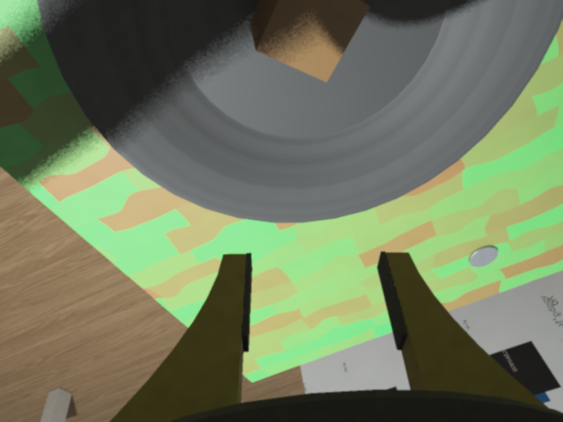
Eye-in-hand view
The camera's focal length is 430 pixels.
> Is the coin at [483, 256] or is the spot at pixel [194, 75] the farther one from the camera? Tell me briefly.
Probably the coin at [483, 256].
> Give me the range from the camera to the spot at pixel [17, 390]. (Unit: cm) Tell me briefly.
Somewhere near 177.4 centimeters.
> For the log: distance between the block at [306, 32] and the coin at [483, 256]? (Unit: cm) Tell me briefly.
About 25.9 centimeters.
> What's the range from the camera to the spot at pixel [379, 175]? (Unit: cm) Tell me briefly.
I'd estimate 26.4 centimeters.
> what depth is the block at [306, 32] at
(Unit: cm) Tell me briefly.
Depth: 17.9 centimeters.
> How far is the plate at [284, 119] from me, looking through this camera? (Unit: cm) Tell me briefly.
Close to 24.4 centimeters.
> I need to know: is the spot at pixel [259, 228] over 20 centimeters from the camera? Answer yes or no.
Yes
